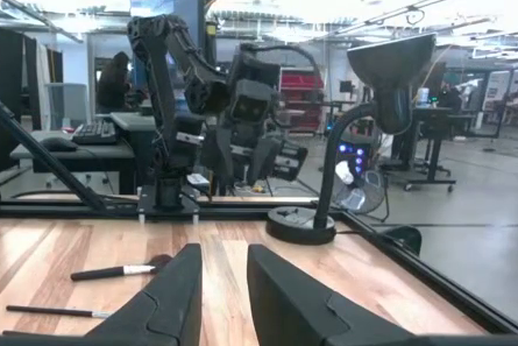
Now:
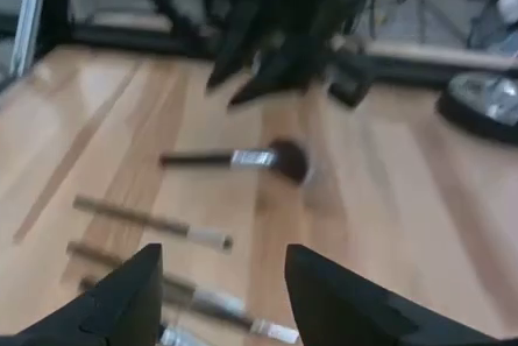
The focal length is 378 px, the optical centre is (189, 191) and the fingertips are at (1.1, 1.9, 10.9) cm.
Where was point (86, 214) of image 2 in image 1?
[16, 315]
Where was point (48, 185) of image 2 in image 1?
out of view
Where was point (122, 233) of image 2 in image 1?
[44, 321]
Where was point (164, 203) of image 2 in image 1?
[75, 301]
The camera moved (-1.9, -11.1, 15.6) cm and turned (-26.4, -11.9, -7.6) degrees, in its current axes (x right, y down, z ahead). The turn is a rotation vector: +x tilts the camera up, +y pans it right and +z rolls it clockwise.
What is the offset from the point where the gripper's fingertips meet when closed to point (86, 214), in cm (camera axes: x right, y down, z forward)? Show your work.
Match in image 1: (16, 315)
Lens distortion: small
Without the rotation = (16, 315) rotated by (26.4, 11.9, 7.6) degrees = (106, 117)
Shift in y = 117 - 214 = -97 px
Pixels from centre = 117 - 191 = -74 px
Depth = (focal length · move down - pixels from centre · move ahead) / shift = (378 · (-11.1) - (-74) · 15.6) / (-97) = (-4195.8 - (-1154.4)) / (-97) = -3041.4 / (-97) = 31.4 cm
Right of the camera = (x - centre x) · depth / focal length = (86 - 189) · 31.4 / 378 = -8.6 cm
Down from the camera = (y - centre y) · depth / focal length = (214 - 191) · 31.4 / 378 = 1.9 cm
Offset = (right, down, depth) - fingertips = (-8.6, 1.9, 31.4) - (1.1, 1.9, 10.9) = (-9.7, 0.0, 20.5) cm
Between the fingers? no
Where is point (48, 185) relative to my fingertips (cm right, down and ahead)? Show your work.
Match in image 1: out of view, so can't triangulate
Depth ≈ 34.0 cm
Right of the camera = (x - centre x) · depth / focal length = (48 - 189) · 34.0 / 378 = -12.7 cm
Down from the camera = (y - centre y) · depth / focal length = (185 - 191) · 34.0 / 378 = -0.5 cm
Offset = (right, down, depth) - fingertips = (-12.7, -0.5, 34.0) - (1.1, 1.9, 10.9) = (-13.8, -2.4, 23.1) cm
Between the fingers? no
